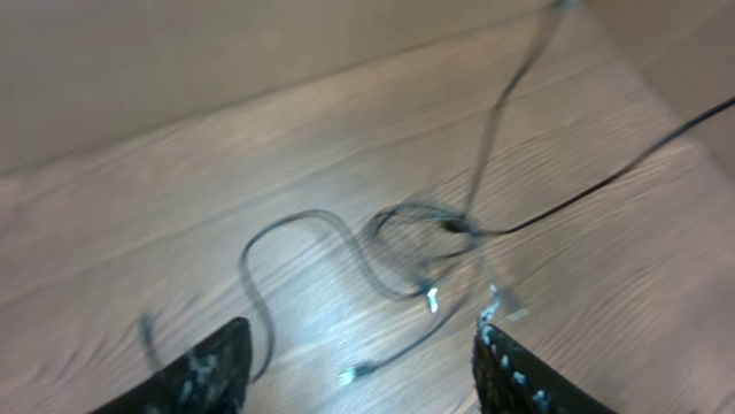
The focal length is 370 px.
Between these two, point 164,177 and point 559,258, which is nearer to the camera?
point 164,177

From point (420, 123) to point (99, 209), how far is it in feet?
1.635

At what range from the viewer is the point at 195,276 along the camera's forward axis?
48.7 cm

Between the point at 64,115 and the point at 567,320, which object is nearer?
the point at 64,115

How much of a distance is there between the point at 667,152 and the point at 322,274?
723 mm

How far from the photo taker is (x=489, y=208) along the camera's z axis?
0.609 metres

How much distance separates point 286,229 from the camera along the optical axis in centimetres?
53.4

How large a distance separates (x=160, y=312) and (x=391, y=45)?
55.9 centimetres

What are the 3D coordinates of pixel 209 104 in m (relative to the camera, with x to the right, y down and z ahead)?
(-0.244, -0.158, 0.570)

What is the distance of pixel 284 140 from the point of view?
58.5 centimetres

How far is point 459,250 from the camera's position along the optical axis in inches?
22.52

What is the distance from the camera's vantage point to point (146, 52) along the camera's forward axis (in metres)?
0.442

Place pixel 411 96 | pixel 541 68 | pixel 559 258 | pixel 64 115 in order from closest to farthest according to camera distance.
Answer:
1. pixel 64 115
2. pixel 559 258
3. pixel 411 96
4. pixel 541 68

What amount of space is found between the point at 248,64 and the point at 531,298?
0.545 metres

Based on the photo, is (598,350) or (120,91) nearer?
(120,91)

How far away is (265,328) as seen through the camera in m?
0.481

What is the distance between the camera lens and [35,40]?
14.67 inches

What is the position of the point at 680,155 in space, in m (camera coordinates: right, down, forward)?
(0.624, -0.103, 0.738)

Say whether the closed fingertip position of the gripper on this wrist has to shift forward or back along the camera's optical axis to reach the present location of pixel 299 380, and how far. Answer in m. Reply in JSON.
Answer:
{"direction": "forward", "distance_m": 0.370}

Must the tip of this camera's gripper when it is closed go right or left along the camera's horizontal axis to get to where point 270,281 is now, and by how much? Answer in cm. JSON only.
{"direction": "left", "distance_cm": 13.1}

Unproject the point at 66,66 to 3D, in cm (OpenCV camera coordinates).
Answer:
(-33.4, -15.6, 40.8)

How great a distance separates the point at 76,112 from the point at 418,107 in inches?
19.62

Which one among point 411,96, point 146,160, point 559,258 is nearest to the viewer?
point 146,160

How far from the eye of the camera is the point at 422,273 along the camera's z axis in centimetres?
54.7

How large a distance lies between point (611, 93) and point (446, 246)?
0.525 metres

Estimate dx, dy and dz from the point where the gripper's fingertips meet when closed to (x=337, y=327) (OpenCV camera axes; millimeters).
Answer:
(-41, 126, 403)

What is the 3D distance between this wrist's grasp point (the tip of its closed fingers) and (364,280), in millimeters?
438
